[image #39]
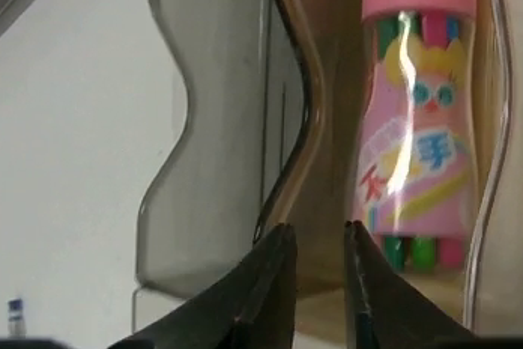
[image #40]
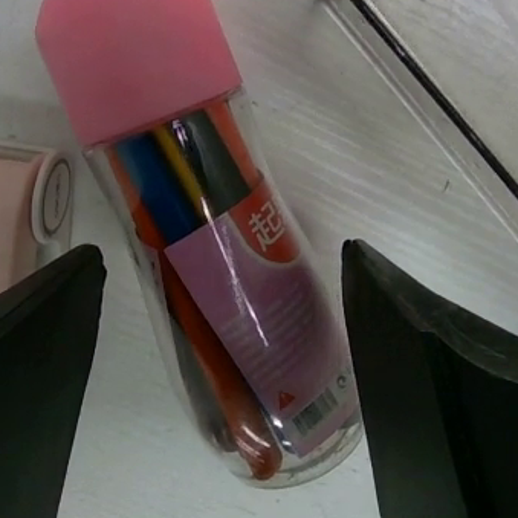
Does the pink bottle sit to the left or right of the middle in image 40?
left

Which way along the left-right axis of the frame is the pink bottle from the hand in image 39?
right

